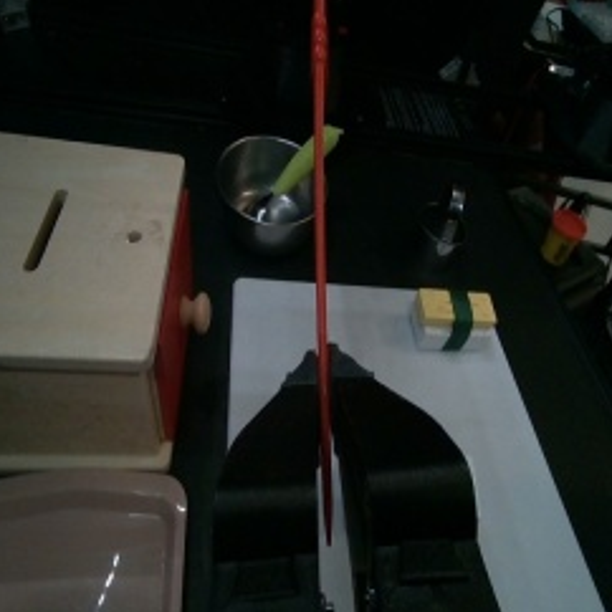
By how much does the camera's distance to the metal cup at (266, 188) exceed its distance to the spot at pixel (18, 373), in inches?
=> 10.1 in, approximately.
Checking: how far is the spot at pixel (41, 155) from the metal cup at (266, 188), in inches?
=> Roughly 9.3 in.
Say whether the spot at pixel (491, 238) sits closer to the lens than the spot at pixel (595, 474) does.
=> no
what is distance of the spot at pixel (335, 231) to the camera
Measure in inches.
=> 18.1 in from the camera.
Quick one: the spot at pixel (61, 405) or the spot at pixel (565, 595), which is farther out from the camera?
=> Probably the spot at pixel (565, 595).
What's the distance to the spot at pixel (41, 155) from the camera position, in inches?
=> 11.1 in from the camera.
